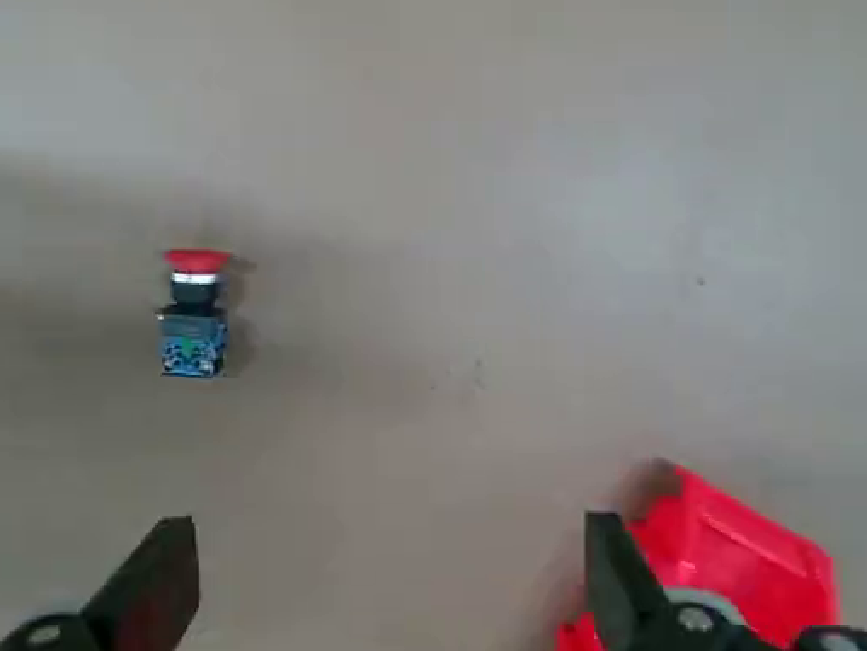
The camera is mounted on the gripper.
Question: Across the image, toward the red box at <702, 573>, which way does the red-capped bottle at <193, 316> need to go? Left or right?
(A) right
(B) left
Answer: (A) right

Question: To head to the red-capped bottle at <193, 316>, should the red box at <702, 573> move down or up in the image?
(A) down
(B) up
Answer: (B) up

